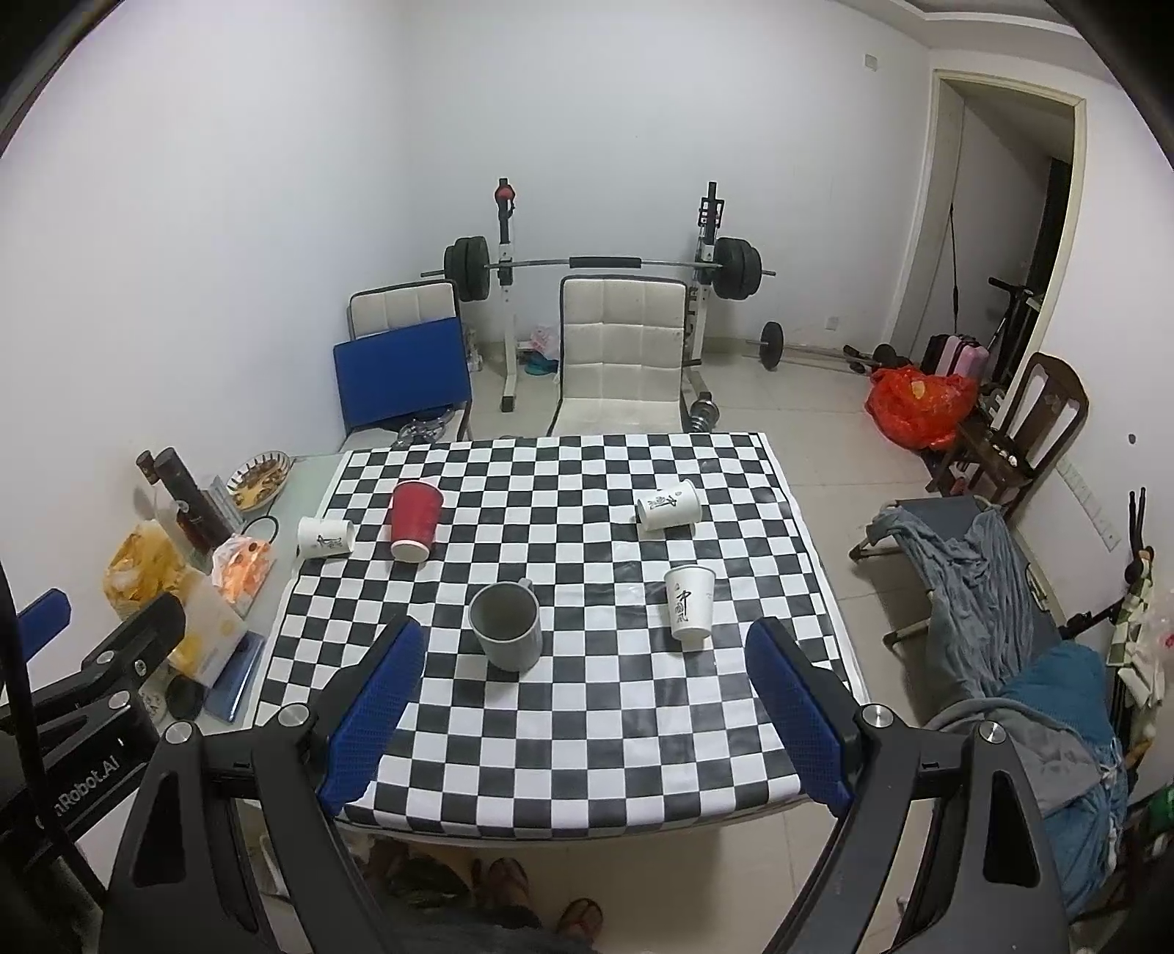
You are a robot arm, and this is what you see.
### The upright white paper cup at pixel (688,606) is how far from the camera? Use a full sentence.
From the viewpoint of this photo, the upright white paper cup at pixel (688,606) is 58 cm away.

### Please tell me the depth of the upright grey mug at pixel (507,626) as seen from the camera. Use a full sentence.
Measured from the camera, the upright grey mug at pixel (507,626) is 57 cm away.

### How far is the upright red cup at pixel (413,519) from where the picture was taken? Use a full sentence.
The distance from the camera to the upright red cup at pixel (413,519) is 67 cm.

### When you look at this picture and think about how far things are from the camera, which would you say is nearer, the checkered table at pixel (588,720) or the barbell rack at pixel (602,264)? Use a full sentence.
Of the checkered table at pixel (588,720) and the barbell rack at pixel (602,264), the shallower in depth is the checkered table.

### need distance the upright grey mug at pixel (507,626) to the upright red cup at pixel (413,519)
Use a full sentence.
A string stretched from the upright grey mug at pixel (507,626) to the upright red cup at pixel (413,519) would measure 24 cm.

